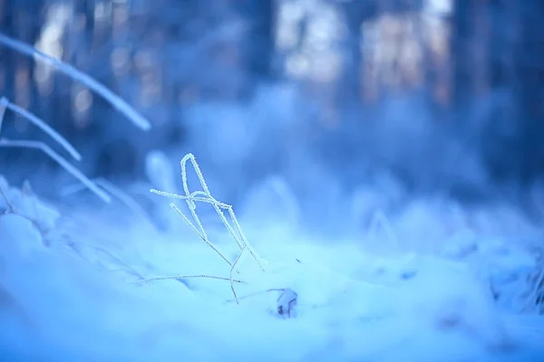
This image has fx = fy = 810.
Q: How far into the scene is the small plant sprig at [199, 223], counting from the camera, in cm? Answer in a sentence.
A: In camera coordinates, the small plant sprig at [199, 223] has a depth of 68.0 centimeters.
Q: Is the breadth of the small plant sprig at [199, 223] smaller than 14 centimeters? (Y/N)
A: Y
